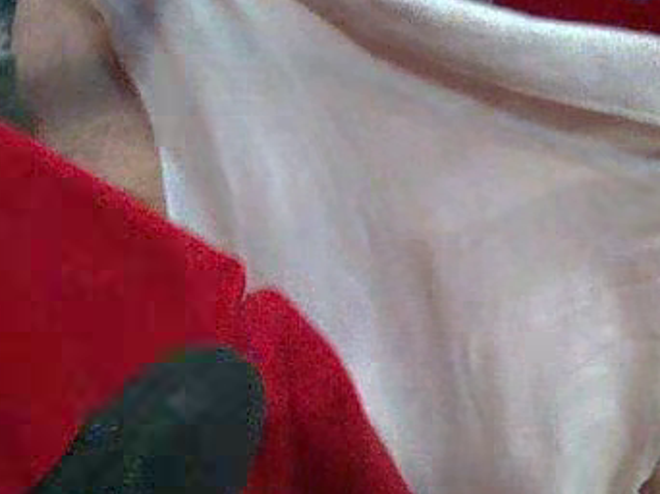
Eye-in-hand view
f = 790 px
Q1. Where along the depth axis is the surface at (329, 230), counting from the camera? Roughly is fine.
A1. About 34 cm

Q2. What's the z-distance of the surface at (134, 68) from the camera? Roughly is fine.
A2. About 36 cm

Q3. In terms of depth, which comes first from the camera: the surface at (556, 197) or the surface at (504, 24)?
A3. The surface at (504, 24)

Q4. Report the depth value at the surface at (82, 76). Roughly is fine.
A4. About 38 cm

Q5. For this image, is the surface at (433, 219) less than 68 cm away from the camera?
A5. Yep

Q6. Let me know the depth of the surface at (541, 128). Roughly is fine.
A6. About 27 cm

